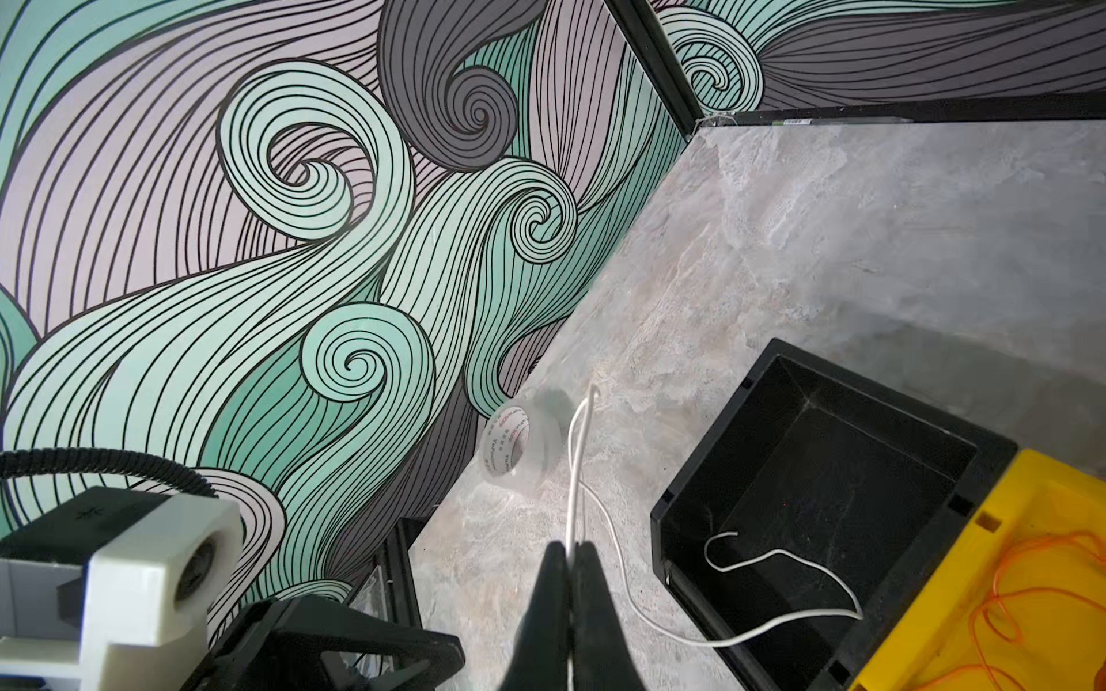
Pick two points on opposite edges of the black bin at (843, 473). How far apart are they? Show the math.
Real size ≈ 16.6 cm
Opposite edges: (724, 637), (896, 393)
Size in the image = sqrt((896 - 724)^2 + (637 - 393)^2) = 299 px
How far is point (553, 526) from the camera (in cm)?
41.3
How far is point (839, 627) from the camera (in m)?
0.23
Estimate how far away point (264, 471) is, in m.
0.49
